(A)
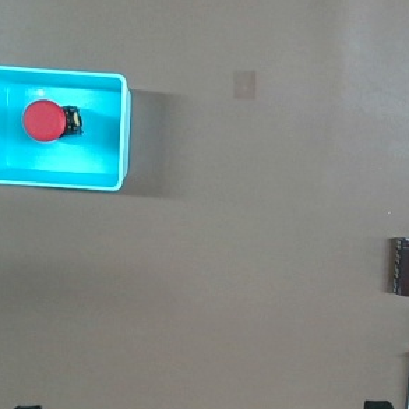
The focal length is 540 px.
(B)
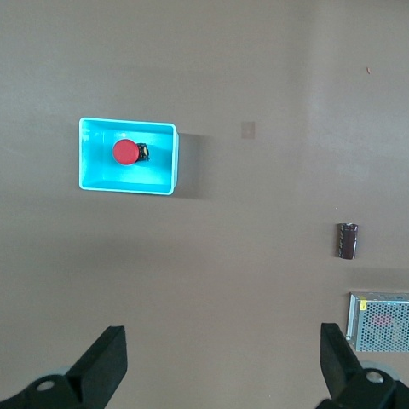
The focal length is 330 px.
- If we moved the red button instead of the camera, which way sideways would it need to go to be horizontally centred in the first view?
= right
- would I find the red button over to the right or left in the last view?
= left
